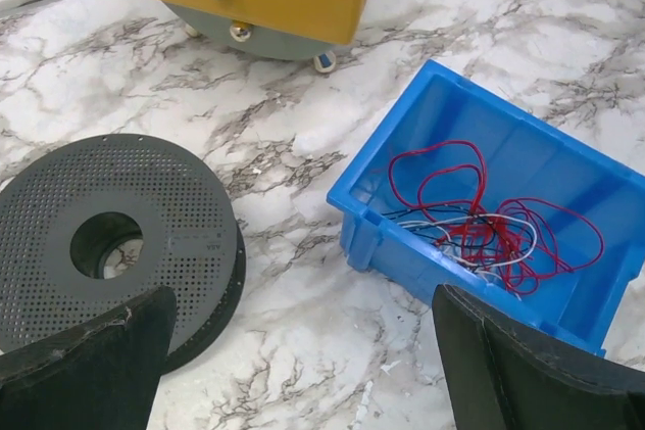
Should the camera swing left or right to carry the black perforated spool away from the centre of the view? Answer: right
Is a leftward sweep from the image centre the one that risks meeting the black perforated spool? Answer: yes
